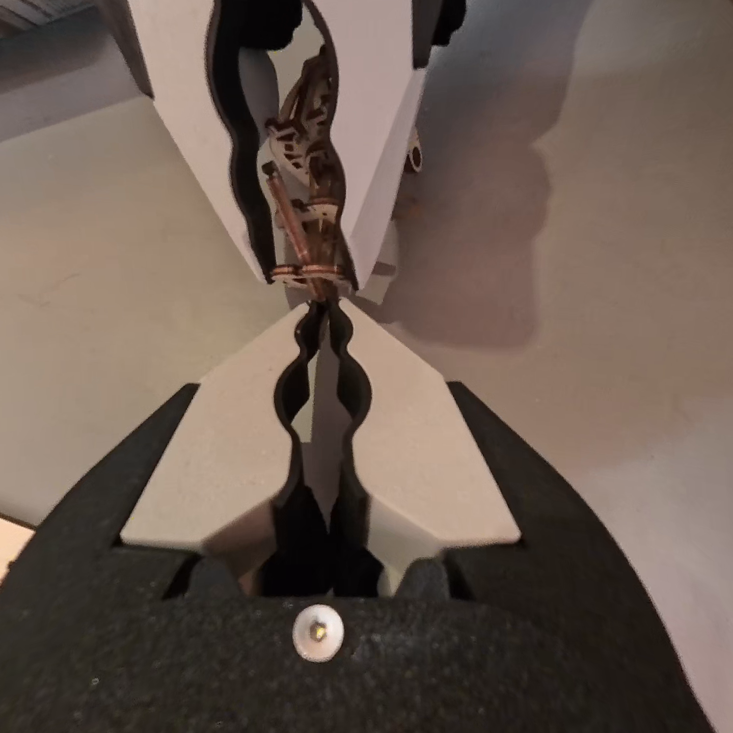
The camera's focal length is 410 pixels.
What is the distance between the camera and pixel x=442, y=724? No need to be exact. 5 centimeters
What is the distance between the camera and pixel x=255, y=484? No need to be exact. 7 centimeters
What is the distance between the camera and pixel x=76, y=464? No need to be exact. 15 centimeters
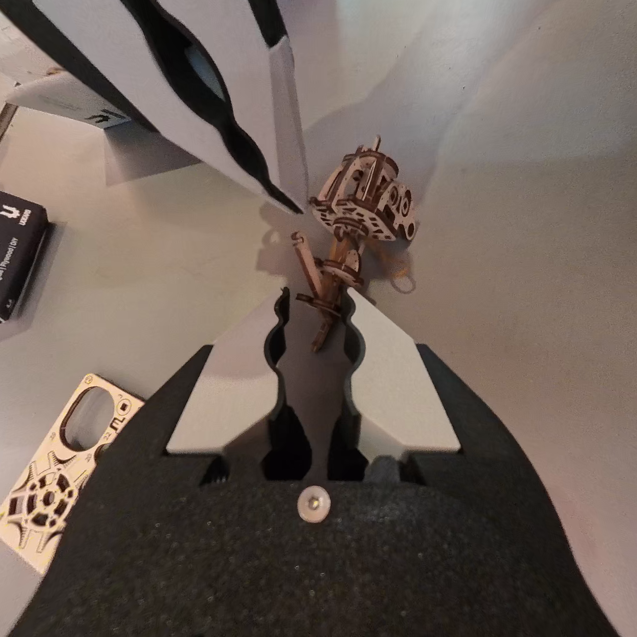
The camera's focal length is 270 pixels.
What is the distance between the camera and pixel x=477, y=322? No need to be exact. 15 centimeters
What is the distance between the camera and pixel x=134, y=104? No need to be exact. 10 centimeters
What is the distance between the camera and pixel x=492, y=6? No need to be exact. 22 centimeters
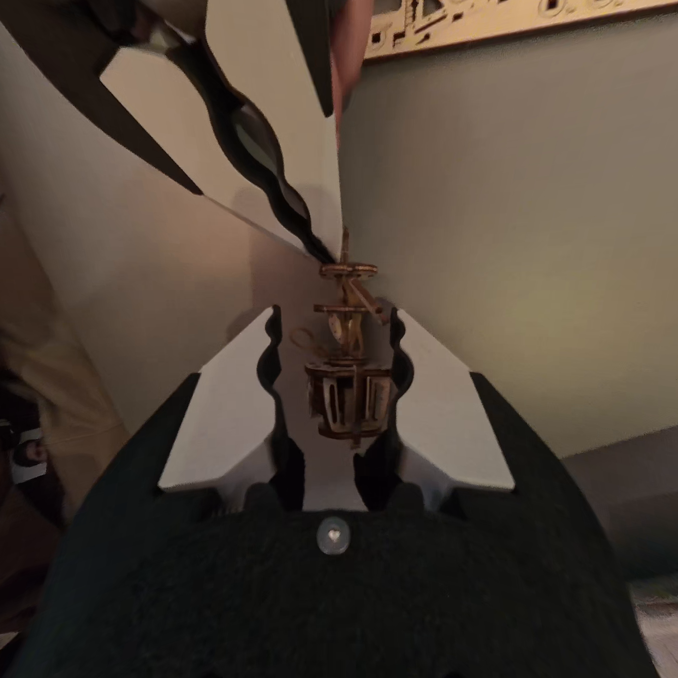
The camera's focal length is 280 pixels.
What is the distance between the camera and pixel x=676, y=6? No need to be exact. 11 centimeters
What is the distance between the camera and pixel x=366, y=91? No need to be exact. 14 centimeters
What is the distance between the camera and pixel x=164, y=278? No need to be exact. 19 centimeters
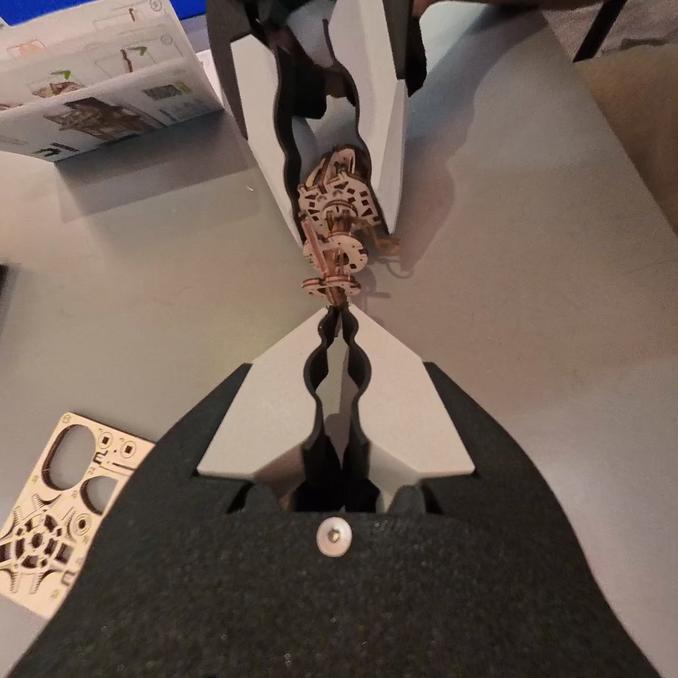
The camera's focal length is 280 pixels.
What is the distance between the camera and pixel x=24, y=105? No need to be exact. 19 centimeters
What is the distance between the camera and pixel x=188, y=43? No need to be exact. 18 centimeters
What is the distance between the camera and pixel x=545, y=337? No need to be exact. 16 centimeters
